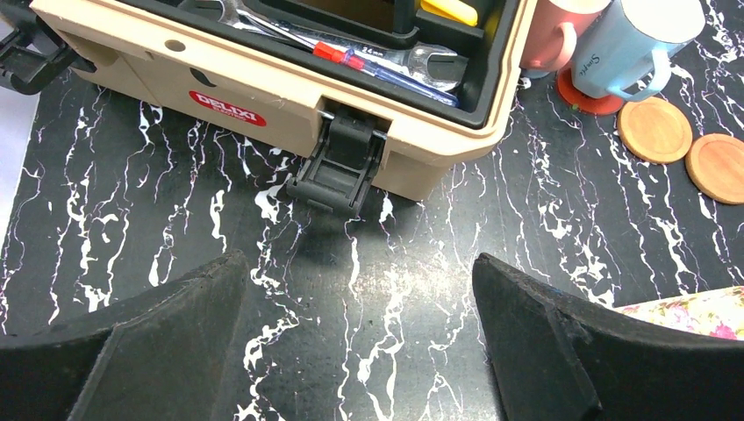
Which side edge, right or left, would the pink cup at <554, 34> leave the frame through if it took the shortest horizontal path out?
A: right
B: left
A
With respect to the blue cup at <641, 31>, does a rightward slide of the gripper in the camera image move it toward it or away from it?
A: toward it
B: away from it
A
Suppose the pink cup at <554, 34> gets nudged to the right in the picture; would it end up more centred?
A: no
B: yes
A
